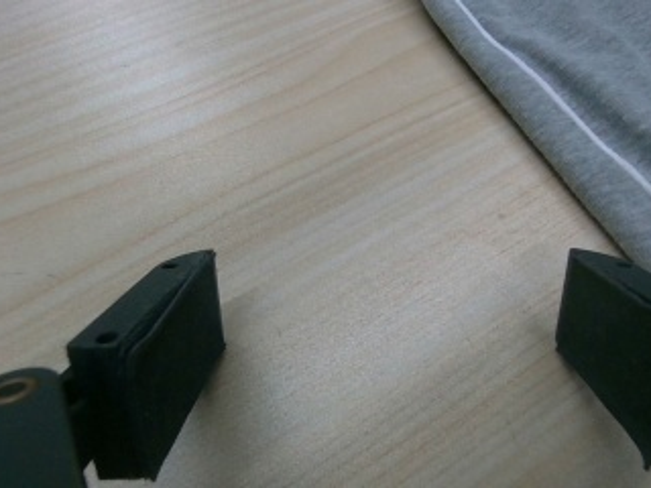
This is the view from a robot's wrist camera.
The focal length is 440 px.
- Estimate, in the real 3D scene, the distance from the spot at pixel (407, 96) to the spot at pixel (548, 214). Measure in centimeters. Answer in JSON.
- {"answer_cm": 5.9}
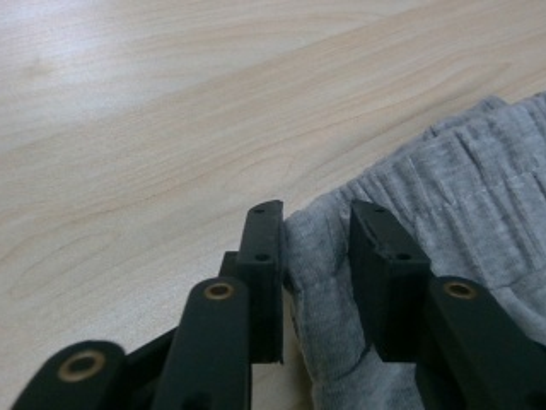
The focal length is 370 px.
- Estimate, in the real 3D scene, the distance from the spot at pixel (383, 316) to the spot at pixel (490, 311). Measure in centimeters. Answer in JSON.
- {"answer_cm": 2.1}
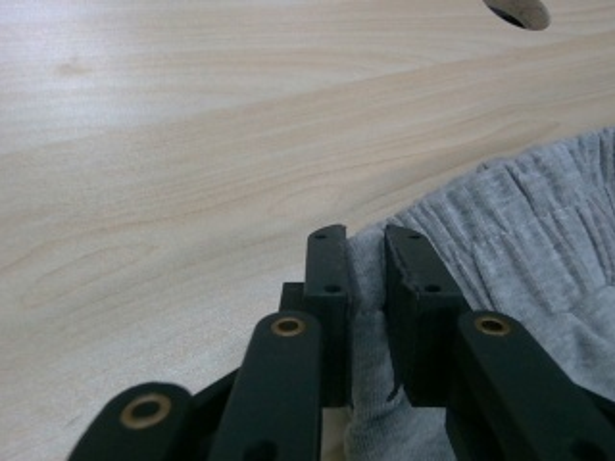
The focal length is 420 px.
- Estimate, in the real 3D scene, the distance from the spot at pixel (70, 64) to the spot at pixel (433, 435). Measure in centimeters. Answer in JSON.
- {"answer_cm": 17.5}
